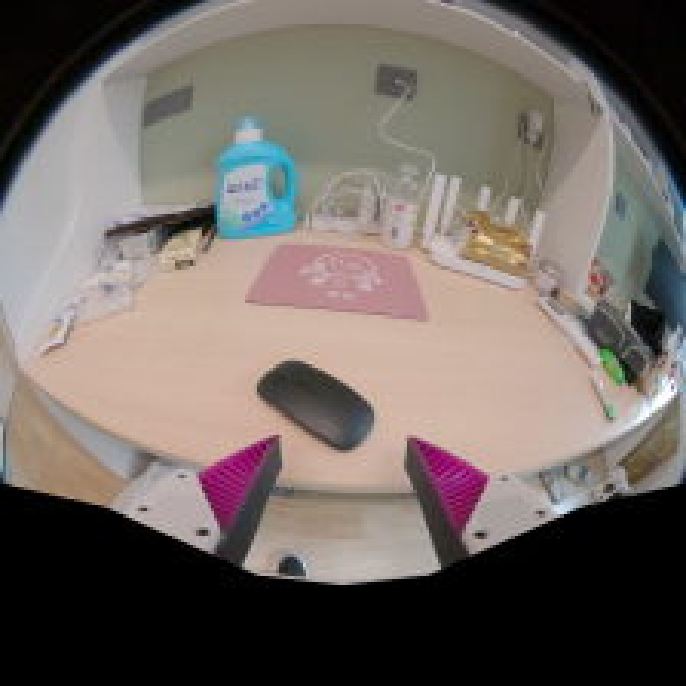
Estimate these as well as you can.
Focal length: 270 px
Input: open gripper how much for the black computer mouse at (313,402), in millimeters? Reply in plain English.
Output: Just about 53 millimeters.
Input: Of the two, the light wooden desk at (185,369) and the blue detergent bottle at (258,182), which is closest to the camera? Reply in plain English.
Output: I'd say the light wooden desk.
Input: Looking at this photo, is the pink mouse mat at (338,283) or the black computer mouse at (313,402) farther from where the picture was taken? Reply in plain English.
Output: I think the pink mouse mat.
